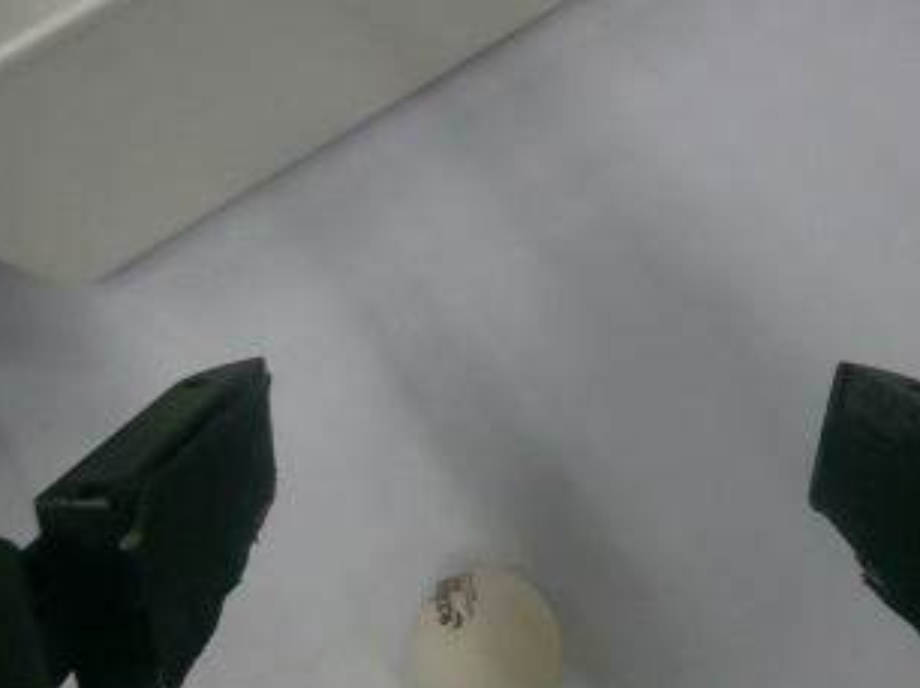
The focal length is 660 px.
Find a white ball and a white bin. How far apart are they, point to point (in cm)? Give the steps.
White ball: at (485, 635), depth ≈ 15.4 cm
White bin: at (64, 121), depth ≈ 13.9 cm
Difference in the image plane ≈ 14.7 cm
Depth difference = 15.4 - 13.9 = 1.5 cm
Straight-line distance = √(difference in the image plane² + depth difference²) = √(14.7² + 1.5²) = 14.8 cm
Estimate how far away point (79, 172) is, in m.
0.155
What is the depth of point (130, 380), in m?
0.203
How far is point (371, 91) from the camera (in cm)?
19.9
